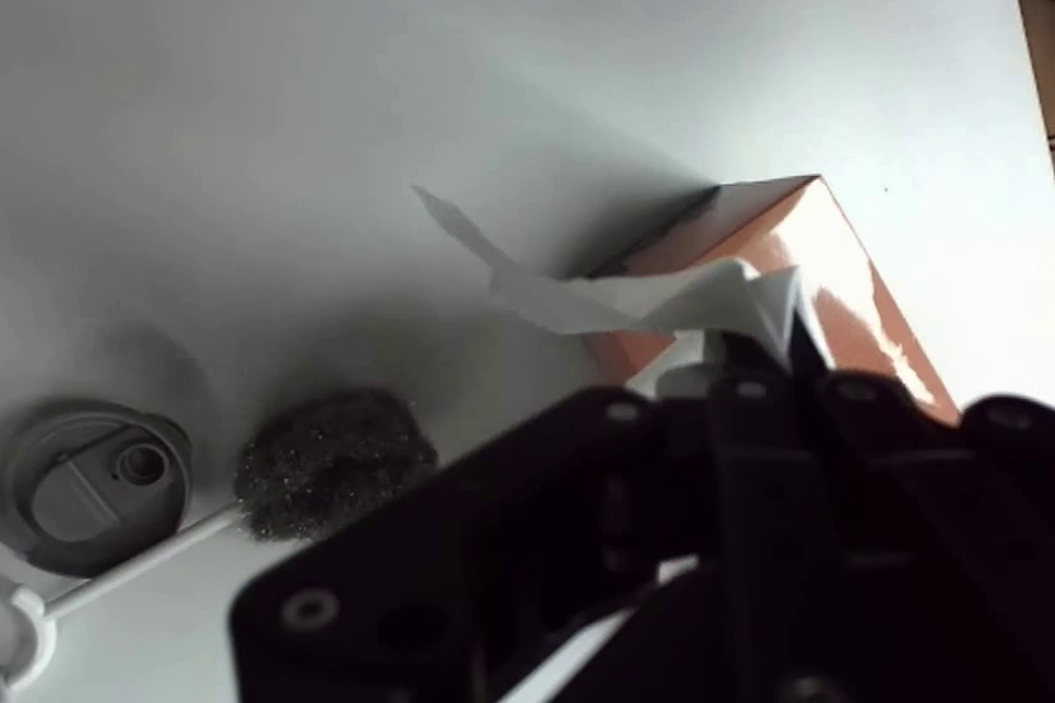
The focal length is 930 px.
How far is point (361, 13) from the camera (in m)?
0.483
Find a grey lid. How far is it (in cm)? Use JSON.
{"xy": [94, 476], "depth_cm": 45.2}
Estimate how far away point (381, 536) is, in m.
0.096
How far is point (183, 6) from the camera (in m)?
0.464
